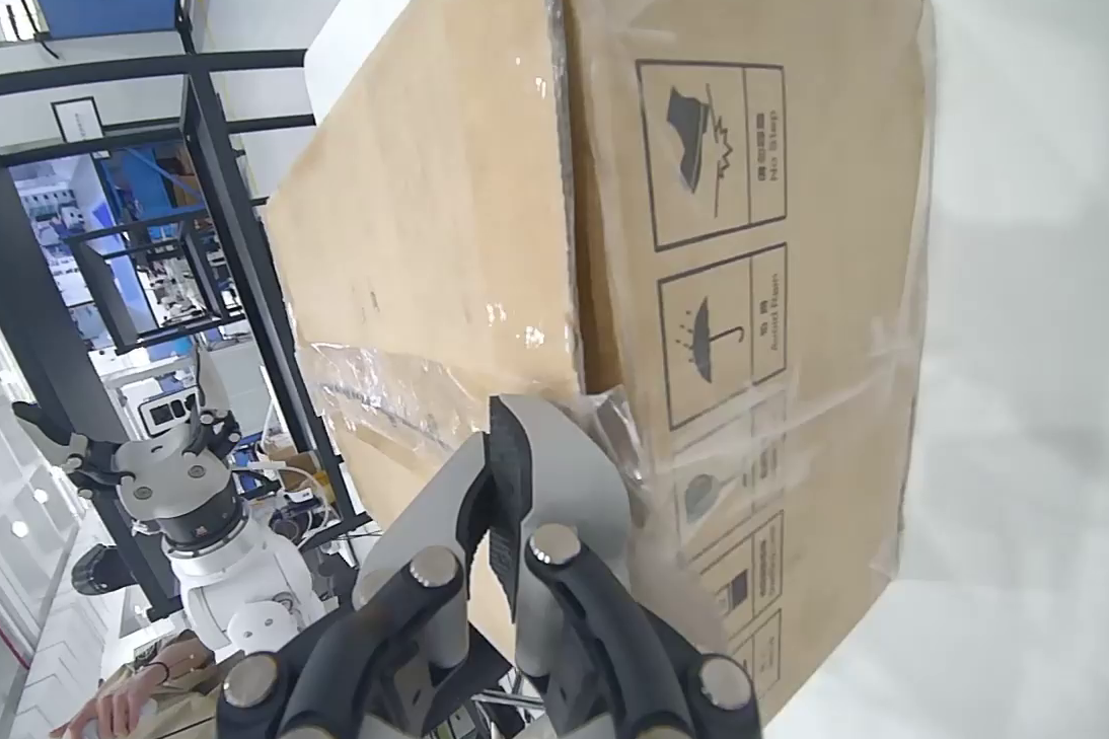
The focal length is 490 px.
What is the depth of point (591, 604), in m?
0.071
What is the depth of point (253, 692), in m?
0.065
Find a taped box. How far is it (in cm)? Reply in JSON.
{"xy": [634, 145], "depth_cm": 9.9}
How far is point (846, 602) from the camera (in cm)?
21.3
